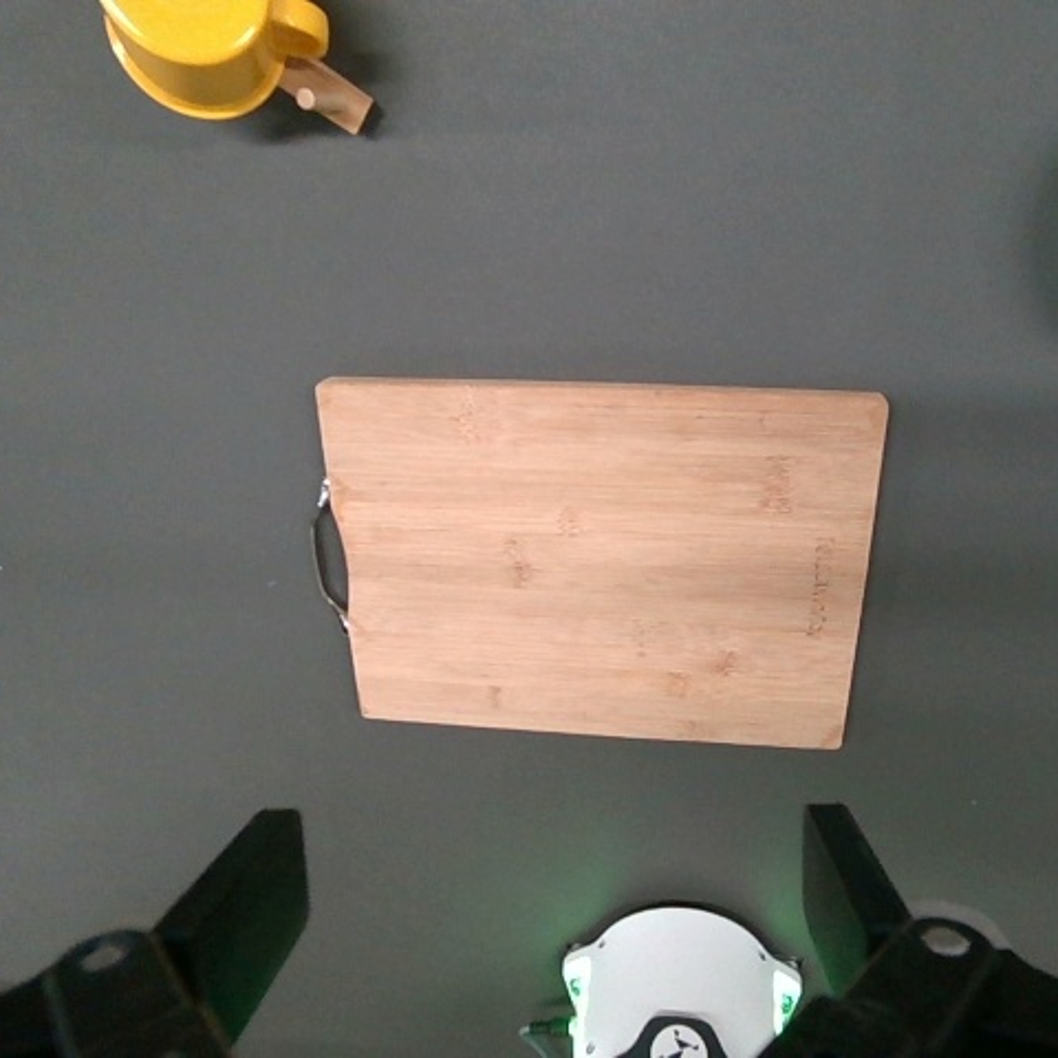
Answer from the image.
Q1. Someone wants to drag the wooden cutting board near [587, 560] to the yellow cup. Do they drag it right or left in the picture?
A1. left

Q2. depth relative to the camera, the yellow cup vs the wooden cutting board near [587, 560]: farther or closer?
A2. closer

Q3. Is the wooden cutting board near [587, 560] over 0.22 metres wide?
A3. yes

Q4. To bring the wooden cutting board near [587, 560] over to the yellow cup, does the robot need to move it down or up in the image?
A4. up

